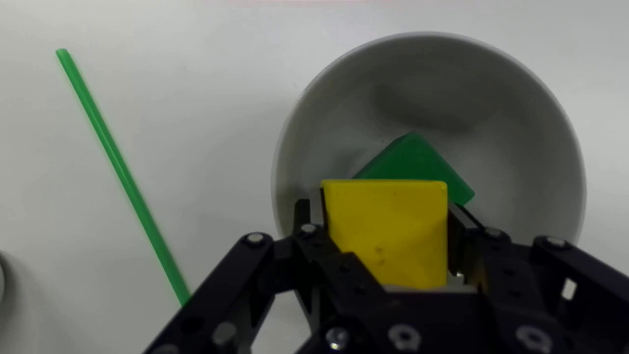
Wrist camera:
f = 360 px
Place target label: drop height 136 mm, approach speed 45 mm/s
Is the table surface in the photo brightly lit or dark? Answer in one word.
Bright
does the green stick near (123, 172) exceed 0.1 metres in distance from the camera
yes
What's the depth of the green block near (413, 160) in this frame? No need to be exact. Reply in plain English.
Depth: 0.20 metres.
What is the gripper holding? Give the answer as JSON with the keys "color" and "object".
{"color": "yellow", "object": "block"}
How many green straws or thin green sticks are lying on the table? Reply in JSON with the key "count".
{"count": 1}
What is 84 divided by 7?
84 divided by 7 is 12.
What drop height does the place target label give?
136 mm
